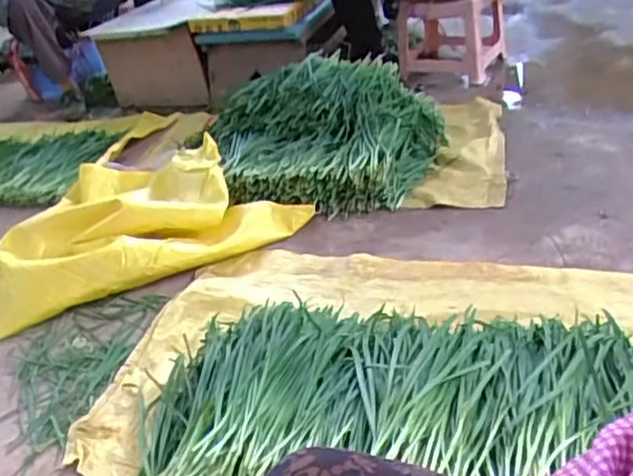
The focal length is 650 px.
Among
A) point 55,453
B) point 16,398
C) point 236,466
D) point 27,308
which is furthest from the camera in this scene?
point 27,308

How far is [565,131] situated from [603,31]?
0.935 metres

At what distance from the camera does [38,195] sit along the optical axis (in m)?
1.596

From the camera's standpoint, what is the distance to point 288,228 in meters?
1.395

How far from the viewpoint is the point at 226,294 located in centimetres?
119.5

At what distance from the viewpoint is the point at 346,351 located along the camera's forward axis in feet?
3.013

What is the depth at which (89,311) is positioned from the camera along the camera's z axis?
1216 mm

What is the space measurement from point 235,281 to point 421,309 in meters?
0.364

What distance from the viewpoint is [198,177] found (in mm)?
1475

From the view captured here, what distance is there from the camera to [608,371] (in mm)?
827

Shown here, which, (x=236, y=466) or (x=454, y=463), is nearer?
(x=454, y=463)

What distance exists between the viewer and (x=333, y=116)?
1589 mm

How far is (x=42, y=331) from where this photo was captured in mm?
1187

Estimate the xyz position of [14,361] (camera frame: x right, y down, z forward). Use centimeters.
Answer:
(-52.6, 21.5, 112.1)

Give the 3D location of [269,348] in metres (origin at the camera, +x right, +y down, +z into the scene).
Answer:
(-0.066, 0.156, 0.910)

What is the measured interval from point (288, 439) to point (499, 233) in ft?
2.307

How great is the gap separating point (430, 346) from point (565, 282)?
1.164 ft

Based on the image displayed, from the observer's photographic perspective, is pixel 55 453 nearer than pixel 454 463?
No

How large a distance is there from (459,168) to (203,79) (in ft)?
2.550

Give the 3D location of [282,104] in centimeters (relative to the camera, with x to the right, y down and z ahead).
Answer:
(-8.5, -33.2, 160.5)

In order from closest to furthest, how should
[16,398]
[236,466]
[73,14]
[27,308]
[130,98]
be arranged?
[236,466], [16,398], [27,308], [73,14], [130,98]

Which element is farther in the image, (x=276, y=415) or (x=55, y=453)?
(x=55, y=453)

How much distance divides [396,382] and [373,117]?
2.981ft
